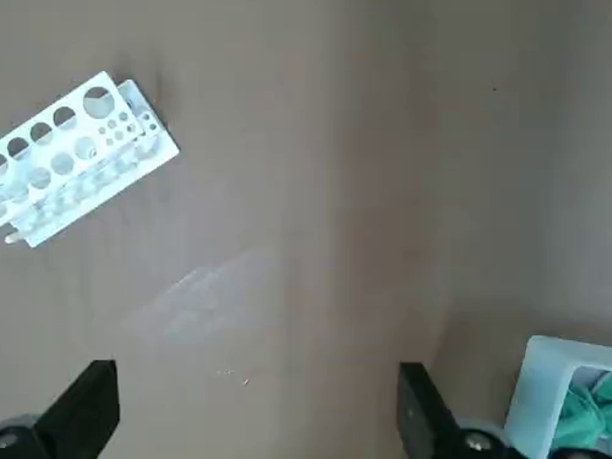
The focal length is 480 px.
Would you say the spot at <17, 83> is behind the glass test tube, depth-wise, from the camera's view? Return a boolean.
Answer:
I can't spot any glass test tube.
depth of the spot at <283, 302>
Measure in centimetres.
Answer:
60.3 cm
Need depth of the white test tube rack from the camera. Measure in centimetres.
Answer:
45.7 cm
